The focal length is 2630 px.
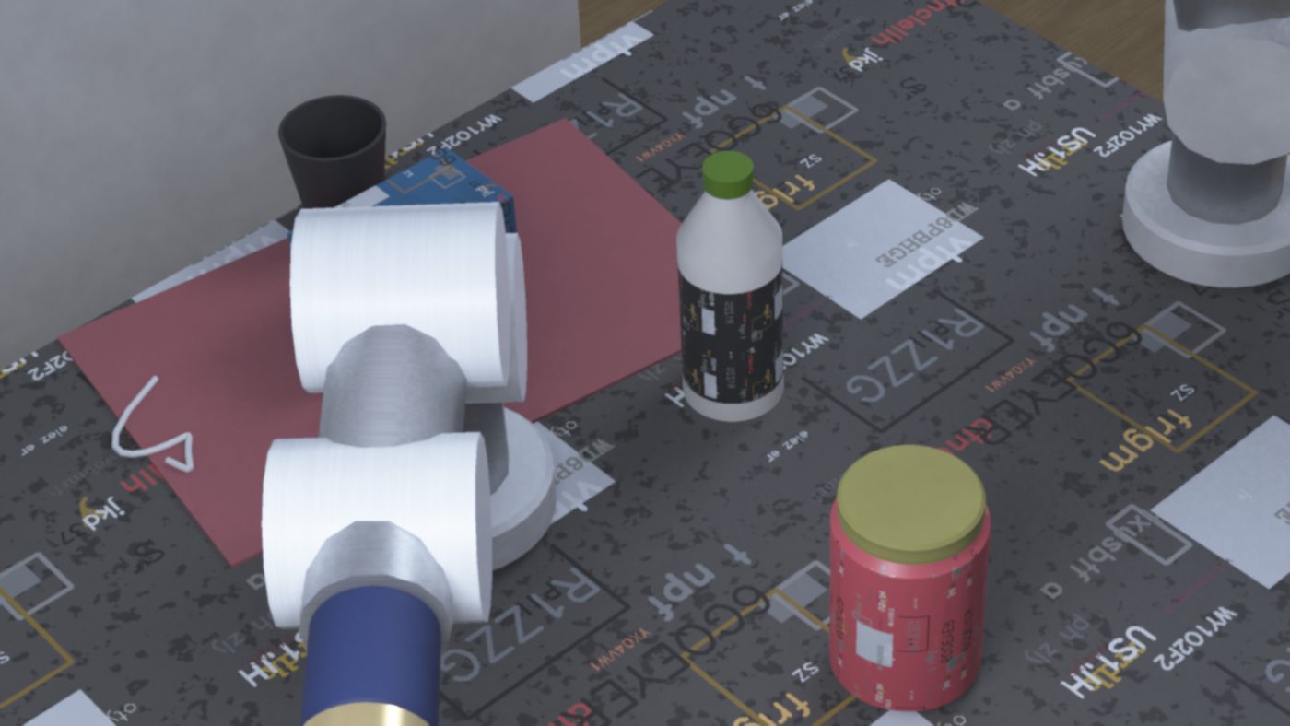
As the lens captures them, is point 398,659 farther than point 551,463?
No

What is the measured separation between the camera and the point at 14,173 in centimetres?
207.0

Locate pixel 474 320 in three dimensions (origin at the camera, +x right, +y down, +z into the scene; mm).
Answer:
(-86, -22, 1322)

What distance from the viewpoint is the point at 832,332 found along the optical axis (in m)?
1.706

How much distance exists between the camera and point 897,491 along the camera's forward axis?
4.622 ft

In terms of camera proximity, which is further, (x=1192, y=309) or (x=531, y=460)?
(x=1192, y=309)

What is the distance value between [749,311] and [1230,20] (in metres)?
0.346

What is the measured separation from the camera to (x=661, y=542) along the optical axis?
61.96 inches

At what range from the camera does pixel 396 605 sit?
1234mm

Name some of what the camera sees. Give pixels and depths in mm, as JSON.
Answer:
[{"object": "bottle", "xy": [731, 296], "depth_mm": 1578}, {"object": "cup", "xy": [334, 148], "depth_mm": 1798}]

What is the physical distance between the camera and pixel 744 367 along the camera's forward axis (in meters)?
1.618

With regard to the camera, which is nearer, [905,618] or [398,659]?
[398,659]

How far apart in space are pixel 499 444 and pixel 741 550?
0.158 m

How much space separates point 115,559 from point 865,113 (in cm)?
63.4

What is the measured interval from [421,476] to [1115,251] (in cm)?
64.9

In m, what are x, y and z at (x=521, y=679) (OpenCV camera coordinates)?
(-0.071, 0.180, 1.499)

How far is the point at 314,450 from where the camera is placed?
1.297 metres

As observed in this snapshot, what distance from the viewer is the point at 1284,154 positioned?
5.418 feet
